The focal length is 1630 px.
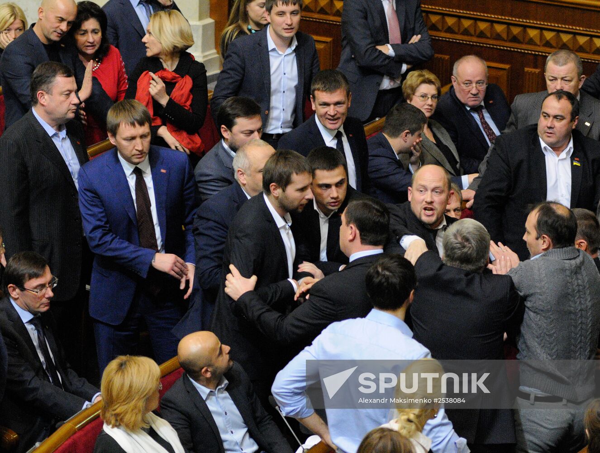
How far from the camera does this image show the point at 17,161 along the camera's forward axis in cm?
743

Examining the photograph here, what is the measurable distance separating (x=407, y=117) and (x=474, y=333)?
3125 millimetres

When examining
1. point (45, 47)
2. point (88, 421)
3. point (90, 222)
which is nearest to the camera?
point (88, 421)

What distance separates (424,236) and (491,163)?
4.16ft

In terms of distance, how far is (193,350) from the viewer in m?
5.86

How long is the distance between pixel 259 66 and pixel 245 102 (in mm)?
1472

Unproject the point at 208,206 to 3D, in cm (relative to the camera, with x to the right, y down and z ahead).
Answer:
(-40, -9, 704)

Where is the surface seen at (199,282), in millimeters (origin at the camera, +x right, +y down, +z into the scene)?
(-433, 241, 7020)

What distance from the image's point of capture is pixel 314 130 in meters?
8.34

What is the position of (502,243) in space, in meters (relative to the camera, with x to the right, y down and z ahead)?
(1.02, 0.09, 8.20)

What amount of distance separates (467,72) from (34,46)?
2.69 m

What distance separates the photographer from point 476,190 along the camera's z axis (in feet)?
27.2

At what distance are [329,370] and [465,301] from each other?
0.68m

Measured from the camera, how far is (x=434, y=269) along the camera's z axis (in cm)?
577

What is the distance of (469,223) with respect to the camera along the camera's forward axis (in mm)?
5844

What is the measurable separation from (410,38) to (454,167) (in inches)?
60.6

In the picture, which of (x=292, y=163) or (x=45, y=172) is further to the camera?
(x=45, y=172)

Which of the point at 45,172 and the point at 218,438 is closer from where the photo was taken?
the point at 218,438

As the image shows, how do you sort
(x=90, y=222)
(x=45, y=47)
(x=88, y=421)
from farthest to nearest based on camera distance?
(x=45, y=47) → (x=90, y=222) → (x=88, y=421)

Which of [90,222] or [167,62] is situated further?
[167,62]

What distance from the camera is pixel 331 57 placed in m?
13.1

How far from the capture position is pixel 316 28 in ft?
42.8

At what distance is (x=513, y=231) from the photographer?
8133 millimetres
